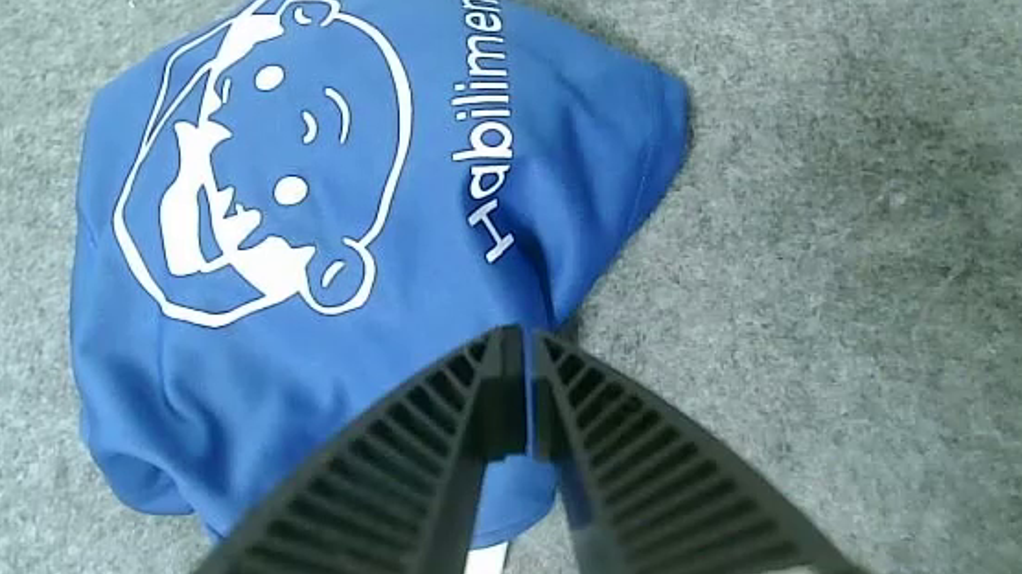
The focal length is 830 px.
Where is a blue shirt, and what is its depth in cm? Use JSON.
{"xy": [356, 225], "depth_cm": 28.4}
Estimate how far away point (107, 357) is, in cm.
30.1
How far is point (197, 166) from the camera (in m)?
0.31
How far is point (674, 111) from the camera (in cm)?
31.6
